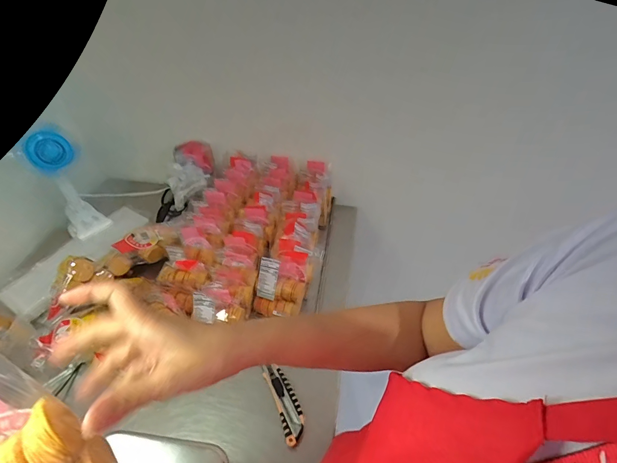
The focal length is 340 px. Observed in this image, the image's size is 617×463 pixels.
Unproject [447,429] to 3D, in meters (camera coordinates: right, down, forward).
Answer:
(0.088, 0.126, 0.215)

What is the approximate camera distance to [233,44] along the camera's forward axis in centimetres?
67.3

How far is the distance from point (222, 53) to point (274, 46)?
16.9cm

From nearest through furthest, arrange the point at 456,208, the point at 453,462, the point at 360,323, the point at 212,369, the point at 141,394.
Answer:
the point at 453,462, the point at 141,394, the point at 212,369, the point at 360,323, the point at 456,208

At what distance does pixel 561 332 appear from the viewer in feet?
0.64

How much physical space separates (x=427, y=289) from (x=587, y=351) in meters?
0.88

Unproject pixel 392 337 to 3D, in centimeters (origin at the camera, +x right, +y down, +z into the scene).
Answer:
(8.8, 11.1, 35.4)

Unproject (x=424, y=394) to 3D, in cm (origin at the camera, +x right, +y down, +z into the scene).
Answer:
(8.4, 11.8, 24.4)

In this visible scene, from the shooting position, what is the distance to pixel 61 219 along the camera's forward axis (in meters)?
0.80

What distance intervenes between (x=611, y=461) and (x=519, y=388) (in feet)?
0.17

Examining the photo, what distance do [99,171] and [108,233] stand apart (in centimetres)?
32.2

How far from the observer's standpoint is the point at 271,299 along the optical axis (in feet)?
2.11

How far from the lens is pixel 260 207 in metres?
0.72

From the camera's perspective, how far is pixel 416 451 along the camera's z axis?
218mm

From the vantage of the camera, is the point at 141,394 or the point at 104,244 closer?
the point at 141,394

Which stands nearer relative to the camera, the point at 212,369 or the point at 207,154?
the point at 212,369

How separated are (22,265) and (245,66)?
64.5 cm

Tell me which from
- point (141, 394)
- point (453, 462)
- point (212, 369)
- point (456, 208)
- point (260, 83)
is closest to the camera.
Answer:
point (453, 462)

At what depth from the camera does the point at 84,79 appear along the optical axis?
83.6cm

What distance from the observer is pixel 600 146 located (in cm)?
34.8

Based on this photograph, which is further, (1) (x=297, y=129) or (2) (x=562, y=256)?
(1) (x=297, y=129)

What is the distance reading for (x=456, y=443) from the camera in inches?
8.04

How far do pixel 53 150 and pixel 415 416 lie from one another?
30.03 inches
